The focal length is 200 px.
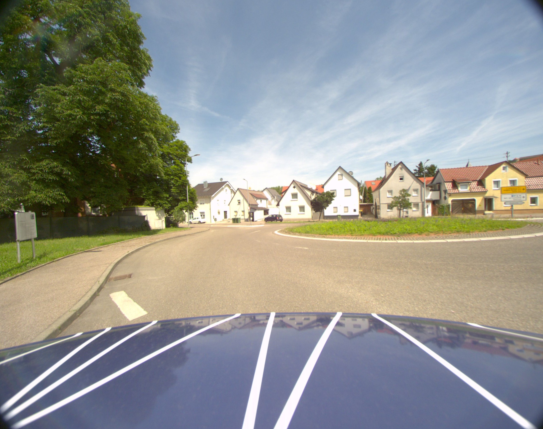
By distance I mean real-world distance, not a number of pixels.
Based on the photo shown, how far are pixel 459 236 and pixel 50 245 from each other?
18.3m

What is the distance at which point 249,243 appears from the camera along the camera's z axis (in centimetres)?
1030

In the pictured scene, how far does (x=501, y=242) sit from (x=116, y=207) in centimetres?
2124

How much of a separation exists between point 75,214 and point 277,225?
766 inches

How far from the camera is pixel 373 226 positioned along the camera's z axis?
11.5 m

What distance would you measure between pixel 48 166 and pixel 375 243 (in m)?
17.4

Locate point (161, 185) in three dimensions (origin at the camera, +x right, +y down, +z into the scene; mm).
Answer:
(-12221, -3215, 22090)

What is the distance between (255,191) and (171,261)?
40.7 m

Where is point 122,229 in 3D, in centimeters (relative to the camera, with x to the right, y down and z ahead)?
(-1250, 125, 1664)

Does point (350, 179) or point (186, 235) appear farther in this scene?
point (350, 179)

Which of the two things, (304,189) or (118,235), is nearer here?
(118,235)

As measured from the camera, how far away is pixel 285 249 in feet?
25.9

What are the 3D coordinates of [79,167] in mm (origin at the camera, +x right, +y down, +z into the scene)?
(-13419, -3276, 13924)

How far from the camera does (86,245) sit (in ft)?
34.1

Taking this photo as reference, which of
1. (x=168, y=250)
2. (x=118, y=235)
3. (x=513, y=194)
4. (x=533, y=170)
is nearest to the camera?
(x=168, y=250)

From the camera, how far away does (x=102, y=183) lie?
14607mm

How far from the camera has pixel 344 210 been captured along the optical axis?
3367 cm

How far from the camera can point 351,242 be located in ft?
26.8

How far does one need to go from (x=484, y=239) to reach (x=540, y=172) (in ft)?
122

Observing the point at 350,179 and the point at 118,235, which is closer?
the point at 118,235

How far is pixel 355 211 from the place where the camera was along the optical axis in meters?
33.0

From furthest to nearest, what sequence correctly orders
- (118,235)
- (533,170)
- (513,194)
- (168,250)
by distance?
(533,170)
(513,194)
(118,235)
(168,250)

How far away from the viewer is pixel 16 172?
10696 millimetres
